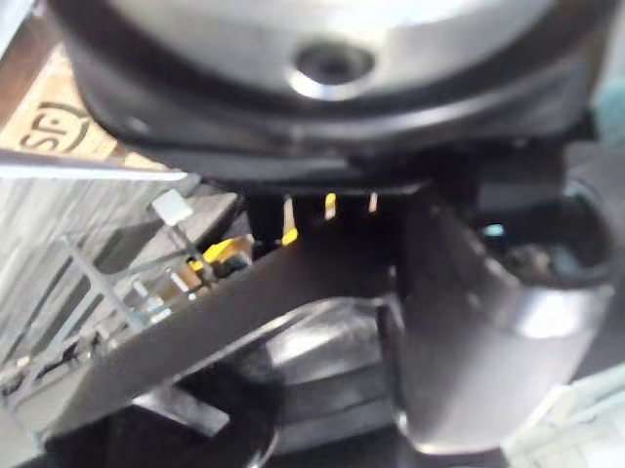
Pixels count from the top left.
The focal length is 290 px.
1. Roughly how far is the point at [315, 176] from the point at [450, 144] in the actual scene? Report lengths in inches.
Approximately 0.9 inches.
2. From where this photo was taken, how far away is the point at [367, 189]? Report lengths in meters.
Around 0.056 meters.
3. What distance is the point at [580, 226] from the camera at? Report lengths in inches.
Around 1.8 inches.
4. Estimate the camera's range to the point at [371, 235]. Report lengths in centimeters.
That's 8.3 centimeters.
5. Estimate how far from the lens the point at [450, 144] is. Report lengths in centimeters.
Maybe 4.4 centimeters.
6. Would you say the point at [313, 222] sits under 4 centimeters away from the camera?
no
